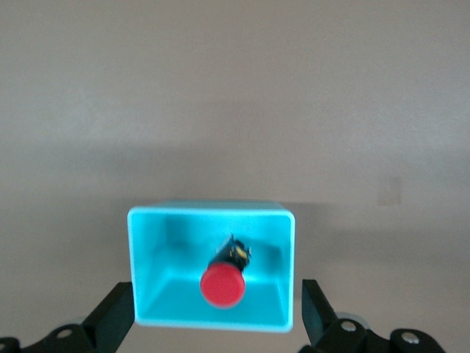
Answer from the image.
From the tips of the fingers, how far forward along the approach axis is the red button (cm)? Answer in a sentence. The red button is 7.1 centimetres ahead.
